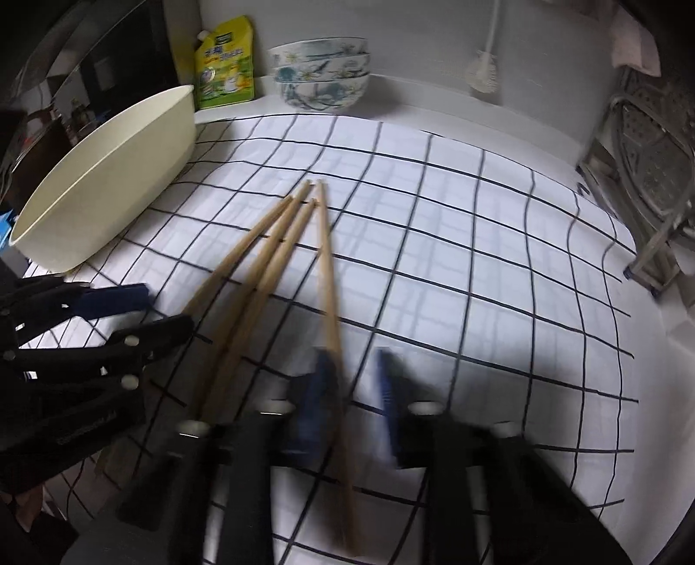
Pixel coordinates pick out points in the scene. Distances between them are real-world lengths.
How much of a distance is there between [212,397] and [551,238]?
26.3 cm

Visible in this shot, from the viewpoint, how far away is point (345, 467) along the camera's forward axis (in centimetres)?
10.2

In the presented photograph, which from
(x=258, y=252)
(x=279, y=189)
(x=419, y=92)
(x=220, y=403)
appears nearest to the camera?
(x=220, y=403)

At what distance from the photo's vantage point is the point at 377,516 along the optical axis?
8.9 centimetres

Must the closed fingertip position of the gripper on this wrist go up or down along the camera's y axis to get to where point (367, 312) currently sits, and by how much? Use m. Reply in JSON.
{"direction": "up", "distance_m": 0.028}

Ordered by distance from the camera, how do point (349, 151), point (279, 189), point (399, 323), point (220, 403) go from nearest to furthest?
point (220, 403)
point (399, 323)
point (279, 189)
point (349, 151)

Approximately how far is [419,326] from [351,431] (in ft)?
0.21

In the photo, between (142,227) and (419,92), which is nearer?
(142,227)

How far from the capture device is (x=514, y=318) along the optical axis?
0.14 metres

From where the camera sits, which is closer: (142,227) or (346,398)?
(346,398)

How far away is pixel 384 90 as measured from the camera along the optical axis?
30.2 centimetres

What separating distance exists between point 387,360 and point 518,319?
3.55 inches

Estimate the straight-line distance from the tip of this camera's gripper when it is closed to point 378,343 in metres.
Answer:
0.02

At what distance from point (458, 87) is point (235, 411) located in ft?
1.42

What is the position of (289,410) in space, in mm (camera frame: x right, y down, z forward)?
(-19, 36, 77)

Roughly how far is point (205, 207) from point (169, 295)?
0.08 meters

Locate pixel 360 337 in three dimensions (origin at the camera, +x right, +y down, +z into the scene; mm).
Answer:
(6, 21, 134)

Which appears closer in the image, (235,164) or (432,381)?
(432,381)

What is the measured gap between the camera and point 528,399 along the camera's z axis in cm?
11.3

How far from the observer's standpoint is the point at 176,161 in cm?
19.3

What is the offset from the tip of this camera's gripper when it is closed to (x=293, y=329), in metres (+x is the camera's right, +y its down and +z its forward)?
(-0.030, -0.019, 0.006)

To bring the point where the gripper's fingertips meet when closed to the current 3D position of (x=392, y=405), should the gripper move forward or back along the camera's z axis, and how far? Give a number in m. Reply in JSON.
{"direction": "back", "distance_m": 0.048}

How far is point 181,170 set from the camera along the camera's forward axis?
0.22m

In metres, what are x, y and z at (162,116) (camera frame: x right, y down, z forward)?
(-0.156, -0.151, 0.143)

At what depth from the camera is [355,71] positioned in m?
0.21

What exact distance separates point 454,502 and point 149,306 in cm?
18.9

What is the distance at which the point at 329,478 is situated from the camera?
0.324 feet
